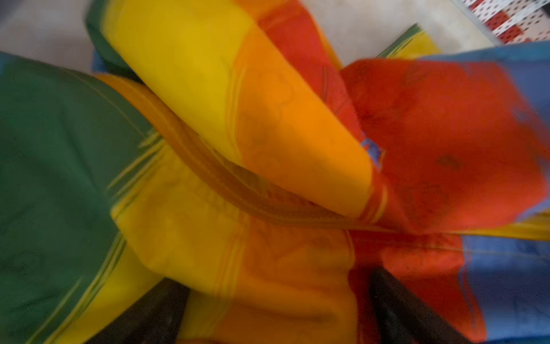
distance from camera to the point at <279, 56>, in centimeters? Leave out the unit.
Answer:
6.8
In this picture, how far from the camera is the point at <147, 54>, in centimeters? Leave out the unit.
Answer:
7.3
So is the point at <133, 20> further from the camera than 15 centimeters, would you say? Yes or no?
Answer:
No
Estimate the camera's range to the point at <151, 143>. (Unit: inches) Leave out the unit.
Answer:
2.9
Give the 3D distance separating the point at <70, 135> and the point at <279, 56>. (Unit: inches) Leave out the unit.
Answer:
3.1
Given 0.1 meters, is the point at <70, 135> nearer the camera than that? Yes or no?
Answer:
Yes
